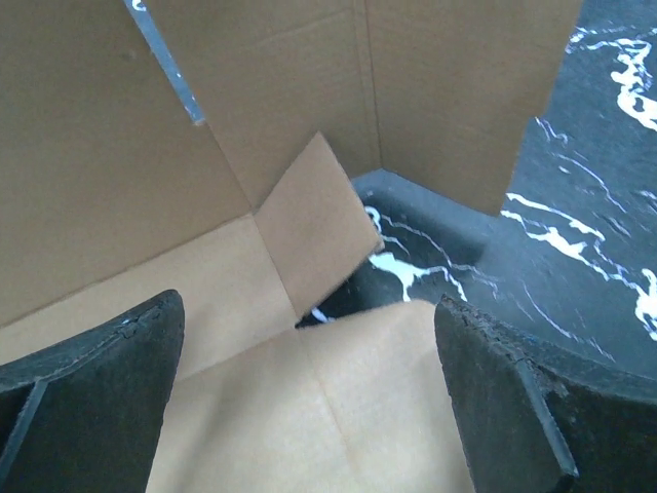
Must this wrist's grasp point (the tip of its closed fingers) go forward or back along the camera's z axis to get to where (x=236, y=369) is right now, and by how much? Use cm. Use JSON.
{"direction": "forward", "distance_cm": 3.4}

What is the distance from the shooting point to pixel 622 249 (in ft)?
0.624

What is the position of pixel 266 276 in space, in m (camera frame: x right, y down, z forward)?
(-0.028, 0.014, 0.202)

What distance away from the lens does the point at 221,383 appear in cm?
18.0

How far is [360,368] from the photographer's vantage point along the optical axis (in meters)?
0.177

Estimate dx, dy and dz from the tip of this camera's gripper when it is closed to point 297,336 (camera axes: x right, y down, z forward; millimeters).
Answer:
(-6, 19, 38)

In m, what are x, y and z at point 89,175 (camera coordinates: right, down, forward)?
(-0.087, -0.026, 0.159)

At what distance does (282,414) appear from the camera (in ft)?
0.564

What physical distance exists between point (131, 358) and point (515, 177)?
185 millimetres

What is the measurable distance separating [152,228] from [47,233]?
41 millimetres

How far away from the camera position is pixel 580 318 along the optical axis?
178 millimetres

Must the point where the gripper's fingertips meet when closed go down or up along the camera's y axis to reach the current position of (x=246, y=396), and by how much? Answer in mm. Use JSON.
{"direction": "down", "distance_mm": 41}

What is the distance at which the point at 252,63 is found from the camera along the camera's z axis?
149 mm

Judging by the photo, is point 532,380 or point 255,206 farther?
point 255,206

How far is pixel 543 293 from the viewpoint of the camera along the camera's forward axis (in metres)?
0.185

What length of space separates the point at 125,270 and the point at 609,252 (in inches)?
8.64

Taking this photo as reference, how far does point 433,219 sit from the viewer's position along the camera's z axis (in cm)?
20.8

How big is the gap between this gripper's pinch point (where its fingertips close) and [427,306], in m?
0.062

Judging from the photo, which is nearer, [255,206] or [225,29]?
[225,29]

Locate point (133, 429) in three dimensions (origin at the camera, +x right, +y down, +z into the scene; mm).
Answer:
(-47, 45, 106)

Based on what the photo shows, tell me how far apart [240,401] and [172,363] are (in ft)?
0.165

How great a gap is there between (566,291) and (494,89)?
0.089 meters

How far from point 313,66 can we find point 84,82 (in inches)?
2.98

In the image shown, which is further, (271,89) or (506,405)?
(271,89)

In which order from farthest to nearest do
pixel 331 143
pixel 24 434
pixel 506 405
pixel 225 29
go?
pixel 331 143
pixel 225 29
pixel 506 405
pixel 24 434

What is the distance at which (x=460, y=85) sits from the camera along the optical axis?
0.155 meters

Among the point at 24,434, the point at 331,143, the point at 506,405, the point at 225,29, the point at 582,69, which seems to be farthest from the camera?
the point at 582,69
